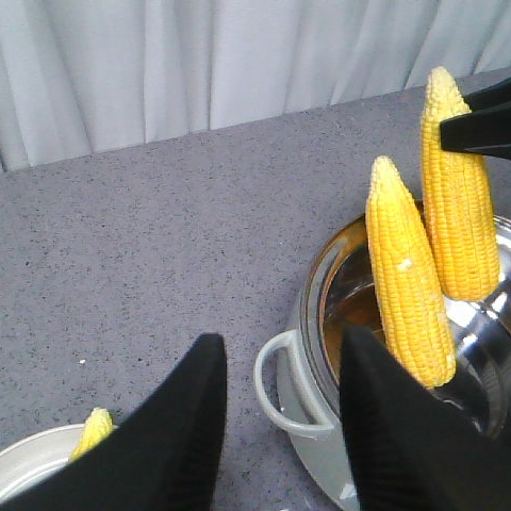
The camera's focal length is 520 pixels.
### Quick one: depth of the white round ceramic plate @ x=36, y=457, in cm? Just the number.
38.5

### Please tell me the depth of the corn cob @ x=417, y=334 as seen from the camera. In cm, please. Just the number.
39.6

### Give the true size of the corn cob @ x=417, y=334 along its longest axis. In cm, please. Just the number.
17.9

